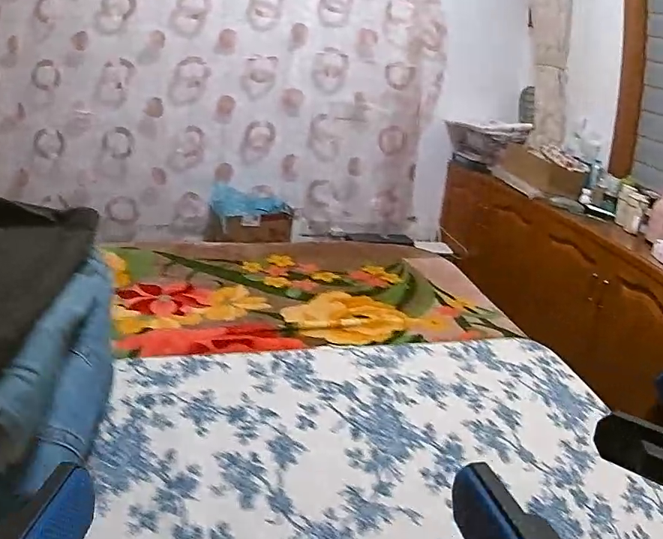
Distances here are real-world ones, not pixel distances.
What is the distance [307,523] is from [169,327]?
0.788 meters

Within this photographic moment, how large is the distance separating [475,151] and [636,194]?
833 mm

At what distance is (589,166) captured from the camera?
5.783ft

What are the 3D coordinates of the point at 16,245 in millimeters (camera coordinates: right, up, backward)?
(-210, 25, -263)

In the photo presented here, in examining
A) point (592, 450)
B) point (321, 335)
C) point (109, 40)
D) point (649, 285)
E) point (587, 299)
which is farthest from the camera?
point (109, 40)

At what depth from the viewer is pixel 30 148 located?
1686 millimetres

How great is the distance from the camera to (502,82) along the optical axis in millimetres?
2189

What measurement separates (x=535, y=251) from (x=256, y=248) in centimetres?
106.5

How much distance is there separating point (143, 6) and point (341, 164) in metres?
1.141

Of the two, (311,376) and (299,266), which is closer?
(311,376)

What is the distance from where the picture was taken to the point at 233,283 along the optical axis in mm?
1217

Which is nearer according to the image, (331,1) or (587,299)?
(587,299)

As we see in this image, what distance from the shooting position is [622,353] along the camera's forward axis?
1.266 meters

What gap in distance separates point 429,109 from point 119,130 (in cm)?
141.4

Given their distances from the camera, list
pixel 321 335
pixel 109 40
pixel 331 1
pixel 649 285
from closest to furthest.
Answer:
1. pixel 321 335
2. pixel 649 285
3. pixel 109 40
4. pixel 331 1

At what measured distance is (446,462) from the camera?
33.8cm

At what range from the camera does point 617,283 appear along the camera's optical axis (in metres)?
1.312

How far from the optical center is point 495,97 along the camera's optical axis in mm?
2212

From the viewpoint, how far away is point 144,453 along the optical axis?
302 mm

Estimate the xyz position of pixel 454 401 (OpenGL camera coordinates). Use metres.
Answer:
(0.118, -0.119, -0.414)

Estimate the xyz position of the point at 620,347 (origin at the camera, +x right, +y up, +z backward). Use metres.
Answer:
(0.947, -0.206, -1.281)

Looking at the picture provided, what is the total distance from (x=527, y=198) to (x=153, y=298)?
1.444m

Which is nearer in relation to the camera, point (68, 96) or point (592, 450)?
point (592, 450)
